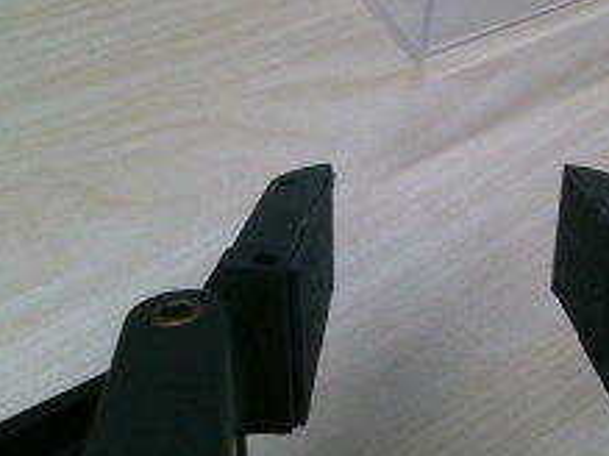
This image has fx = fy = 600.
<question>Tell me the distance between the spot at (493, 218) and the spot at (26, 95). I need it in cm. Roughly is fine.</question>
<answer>15cm</answer>
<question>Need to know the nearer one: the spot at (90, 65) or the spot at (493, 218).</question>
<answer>the spot at (493, 218)</answer>
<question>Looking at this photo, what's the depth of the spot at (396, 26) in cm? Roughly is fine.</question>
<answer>21cm</answer>
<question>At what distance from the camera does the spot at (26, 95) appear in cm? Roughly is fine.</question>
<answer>20cm</answer>
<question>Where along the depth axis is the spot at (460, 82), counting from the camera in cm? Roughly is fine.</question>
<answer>20cm</answer>
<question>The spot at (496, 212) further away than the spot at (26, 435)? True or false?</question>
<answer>true</answer>
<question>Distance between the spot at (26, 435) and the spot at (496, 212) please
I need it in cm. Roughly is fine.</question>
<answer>14cm</answer>
